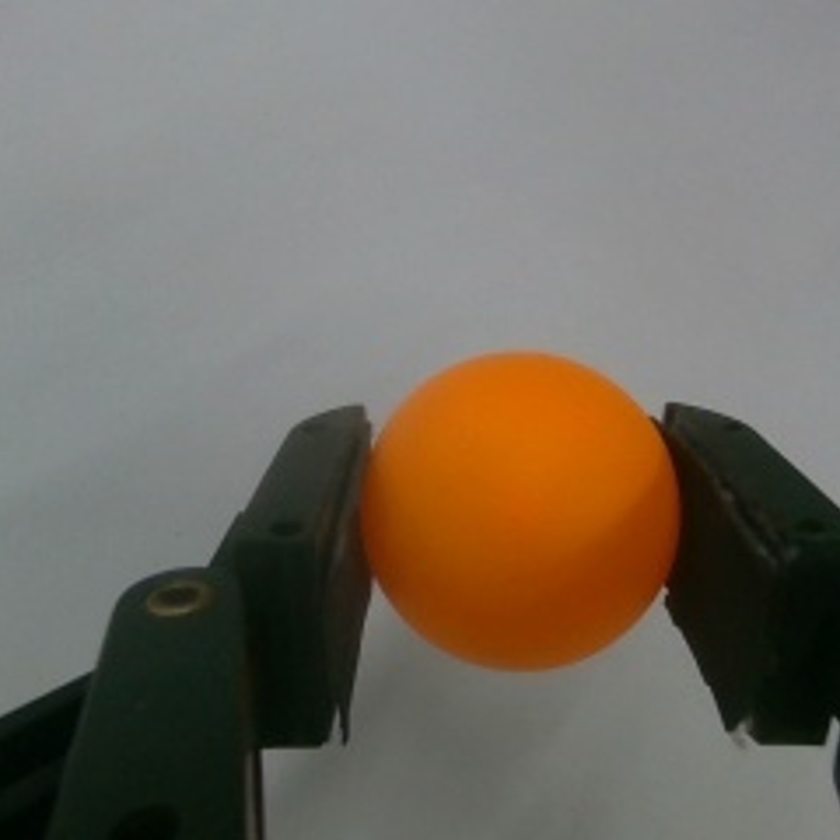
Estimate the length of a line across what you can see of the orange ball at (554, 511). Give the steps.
Real size ≈ 3.4 cm
Opposite edges: (362, 511), (677, 511)
Size in the image = 677 − 362 = 315 px
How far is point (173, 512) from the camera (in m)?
0.152
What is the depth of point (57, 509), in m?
0.146
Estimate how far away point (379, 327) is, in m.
0.186
